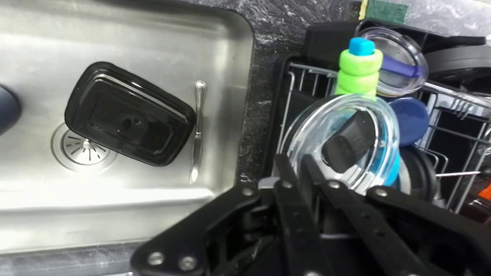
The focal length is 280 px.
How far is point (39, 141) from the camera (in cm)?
51.6
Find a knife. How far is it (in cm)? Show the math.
Location: (198, 130)
Edges: (195, 181), (201, 80)
Span in pixels = sqrt((201 - 195)**2 + (181 - 80)**2) = 101 px
Real span ~ 23.0 cm
Depth = focal length * real span / span in pixels = 280 * 23.0 / 101 = 63.8 cm
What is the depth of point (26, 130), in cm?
50.3
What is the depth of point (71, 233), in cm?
56.8
